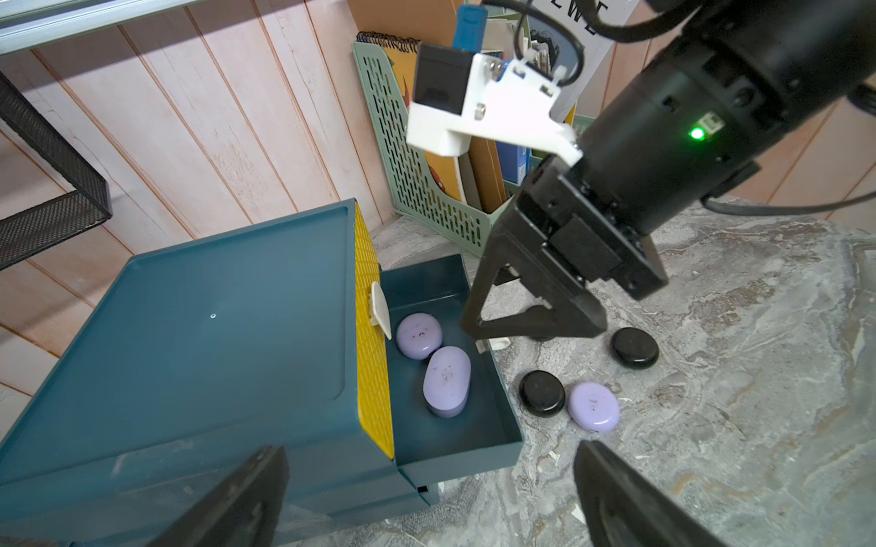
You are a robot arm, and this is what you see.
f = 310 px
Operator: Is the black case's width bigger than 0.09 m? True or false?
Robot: false
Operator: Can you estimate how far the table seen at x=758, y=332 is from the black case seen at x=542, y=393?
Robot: 0.266 m
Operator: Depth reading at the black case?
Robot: 0.332 m
